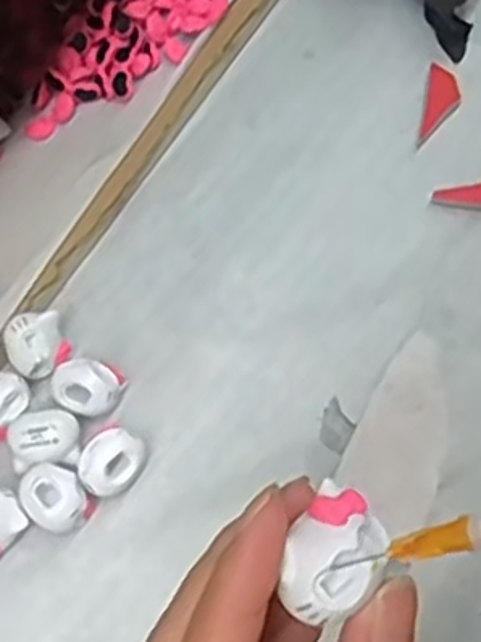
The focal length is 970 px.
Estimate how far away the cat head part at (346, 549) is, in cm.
19.3
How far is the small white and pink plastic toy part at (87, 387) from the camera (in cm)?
36.8
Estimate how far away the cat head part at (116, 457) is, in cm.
36.0
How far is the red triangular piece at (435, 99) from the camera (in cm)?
41.5
